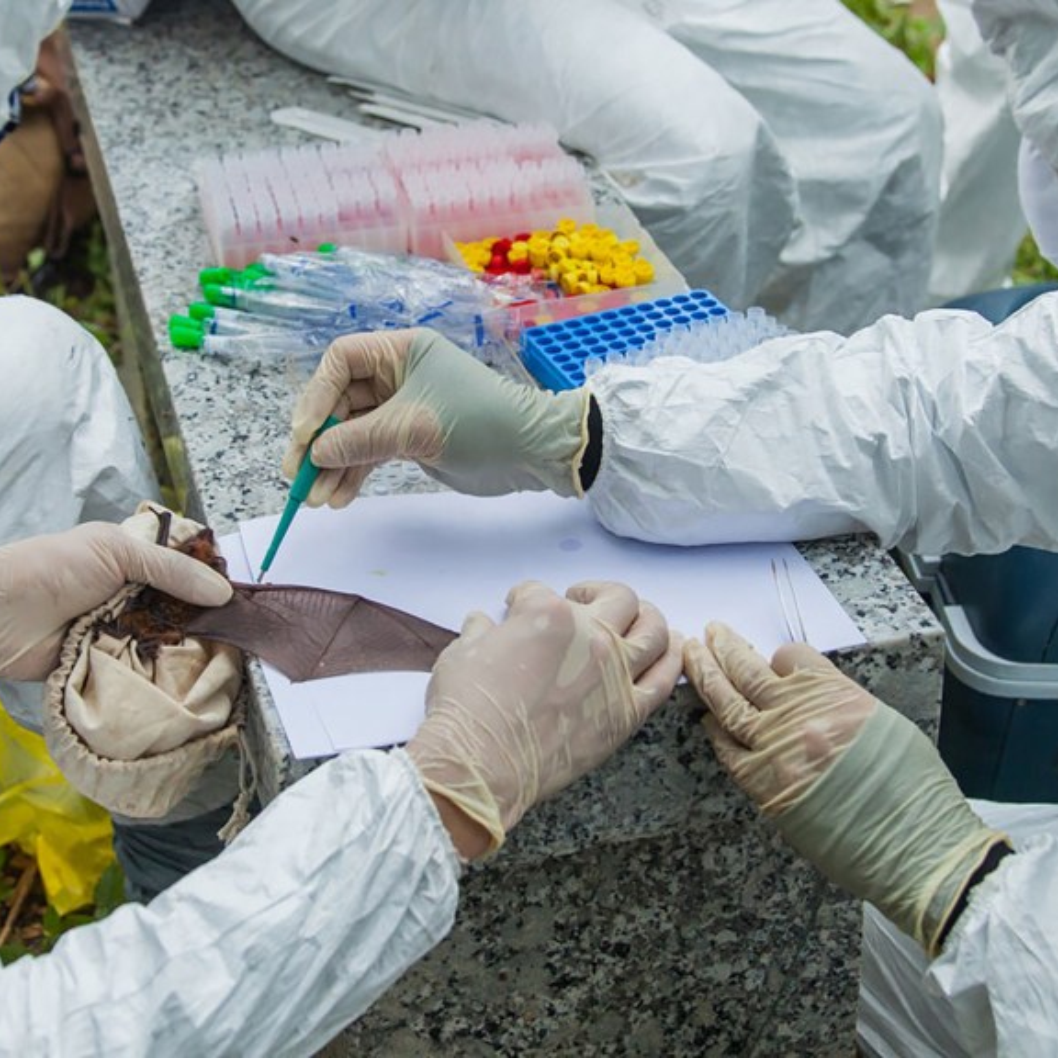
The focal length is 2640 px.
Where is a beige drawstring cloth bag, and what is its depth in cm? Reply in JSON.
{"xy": [147, 698], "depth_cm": 132.4}
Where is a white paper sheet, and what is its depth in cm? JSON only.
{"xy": [480, 574], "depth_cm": 138.3}
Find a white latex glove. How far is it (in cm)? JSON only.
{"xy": [844, 777], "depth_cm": 126.8}
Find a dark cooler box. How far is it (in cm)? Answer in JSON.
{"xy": [1044, 676], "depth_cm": 160.8}
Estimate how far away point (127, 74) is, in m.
1.974
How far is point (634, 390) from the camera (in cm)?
141.7
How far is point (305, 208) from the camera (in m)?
1.673
